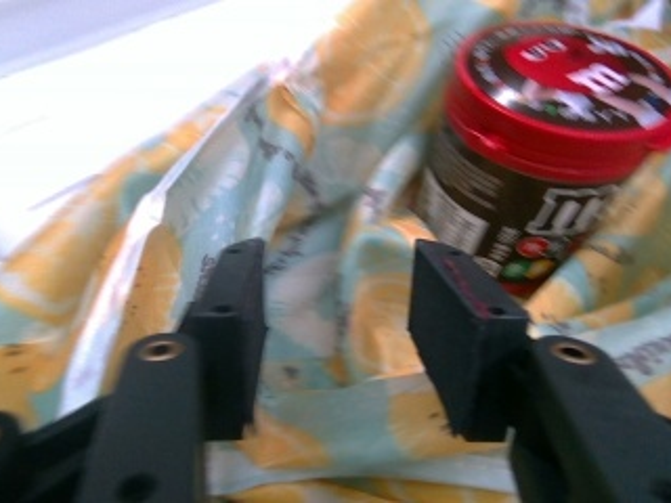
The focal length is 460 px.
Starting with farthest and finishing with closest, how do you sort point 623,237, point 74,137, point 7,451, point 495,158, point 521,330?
point 74,137, point 623,237, point 495,158, point 521,330, point 7,451

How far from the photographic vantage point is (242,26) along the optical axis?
30.1 centimetres

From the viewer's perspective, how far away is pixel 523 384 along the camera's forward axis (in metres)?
0.07

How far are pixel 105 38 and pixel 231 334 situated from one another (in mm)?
294

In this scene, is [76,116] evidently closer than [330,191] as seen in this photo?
No

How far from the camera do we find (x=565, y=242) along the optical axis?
0.499 feet

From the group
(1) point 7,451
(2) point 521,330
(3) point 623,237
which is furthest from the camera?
(3) point 623,237

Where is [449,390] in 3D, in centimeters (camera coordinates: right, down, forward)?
(2.0, 2.5, 8.4)

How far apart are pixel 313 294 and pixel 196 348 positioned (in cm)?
10.5

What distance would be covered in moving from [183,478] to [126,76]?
0.27 meters

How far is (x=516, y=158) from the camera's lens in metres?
0.13

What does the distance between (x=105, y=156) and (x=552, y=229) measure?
0.649 ft

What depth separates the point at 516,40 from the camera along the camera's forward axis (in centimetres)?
14.9

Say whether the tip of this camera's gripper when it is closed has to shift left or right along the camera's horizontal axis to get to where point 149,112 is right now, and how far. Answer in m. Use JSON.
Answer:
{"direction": "left", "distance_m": 0.101}

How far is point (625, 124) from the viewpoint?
128mm

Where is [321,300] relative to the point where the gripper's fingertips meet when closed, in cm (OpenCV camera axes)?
(-0.5, 1.1, 5.8)

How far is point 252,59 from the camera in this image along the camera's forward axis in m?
0.28

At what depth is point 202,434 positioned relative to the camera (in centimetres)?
5.7

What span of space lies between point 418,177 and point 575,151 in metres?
0.06

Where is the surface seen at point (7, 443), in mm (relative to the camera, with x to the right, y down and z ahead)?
(-40, 23, 52)

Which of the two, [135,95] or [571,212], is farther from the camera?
[135,95]

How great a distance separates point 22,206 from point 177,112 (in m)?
0.09

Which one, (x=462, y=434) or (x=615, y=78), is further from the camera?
(x=615, y=78)

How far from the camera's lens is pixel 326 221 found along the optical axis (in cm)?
18.6

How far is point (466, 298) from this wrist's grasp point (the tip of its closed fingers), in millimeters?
42

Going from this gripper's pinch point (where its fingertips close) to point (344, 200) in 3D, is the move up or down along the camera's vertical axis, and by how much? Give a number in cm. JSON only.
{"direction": "up", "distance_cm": 2.8}

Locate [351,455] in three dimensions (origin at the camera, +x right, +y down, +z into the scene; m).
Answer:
(0.004, 0.055, 0.122)
